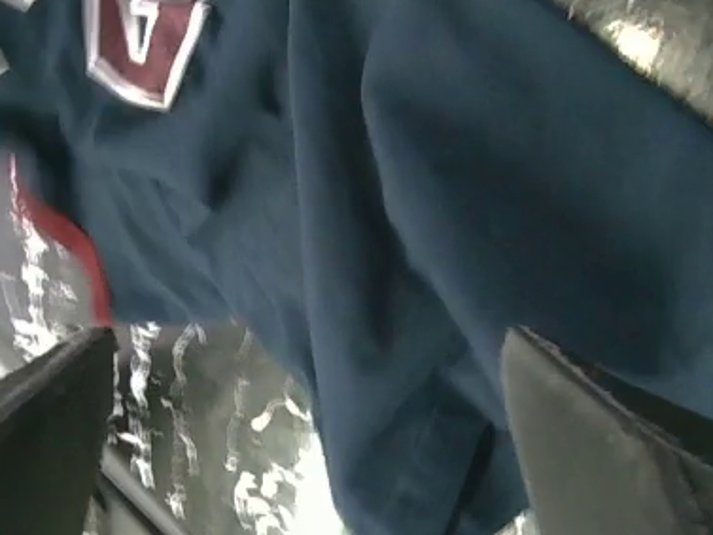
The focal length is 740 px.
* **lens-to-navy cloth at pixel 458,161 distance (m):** 0.24
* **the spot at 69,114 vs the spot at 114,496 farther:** spot at 114,496
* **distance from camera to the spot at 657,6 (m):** 0.21
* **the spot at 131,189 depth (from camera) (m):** 0.41
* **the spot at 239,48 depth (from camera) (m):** 0.31
